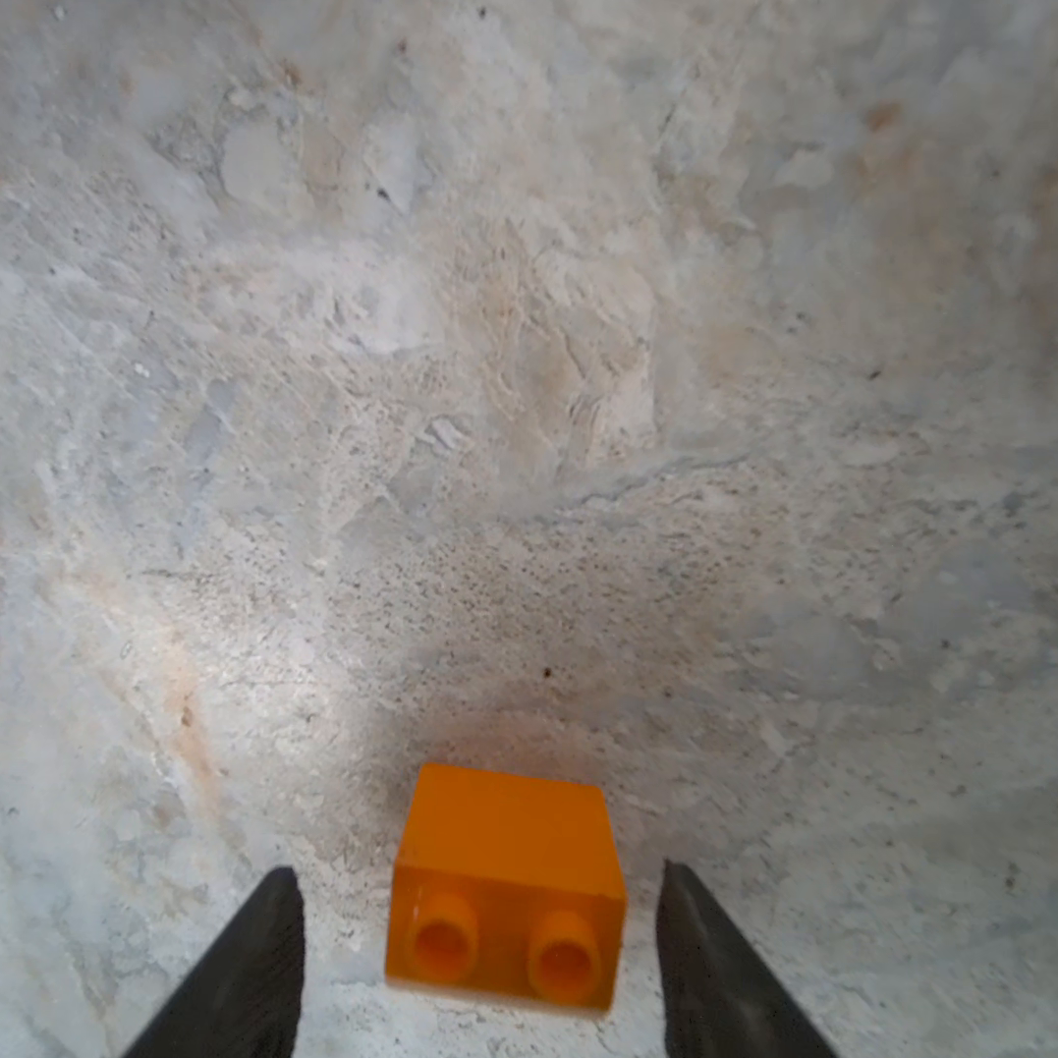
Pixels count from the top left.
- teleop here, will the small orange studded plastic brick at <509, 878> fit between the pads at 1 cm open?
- No
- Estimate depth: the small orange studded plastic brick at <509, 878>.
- 9.1 cm
